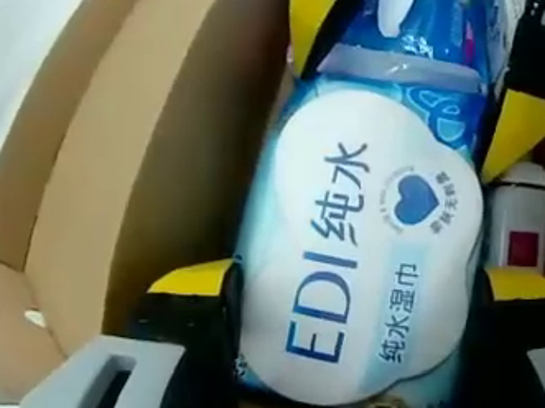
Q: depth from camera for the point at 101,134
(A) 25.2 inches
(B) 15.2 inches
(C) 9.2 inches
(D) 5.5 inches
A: D
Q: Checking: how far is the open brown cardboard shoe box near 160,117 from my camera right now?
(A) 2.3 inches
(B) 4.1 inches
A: B
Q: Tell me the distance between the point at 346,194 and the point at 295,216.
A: 0.7 inches
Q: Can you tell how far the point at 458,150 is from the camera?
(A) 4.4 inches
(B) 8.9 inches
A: A
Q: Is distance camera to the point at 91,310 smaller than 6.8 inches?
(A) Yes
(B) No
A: A
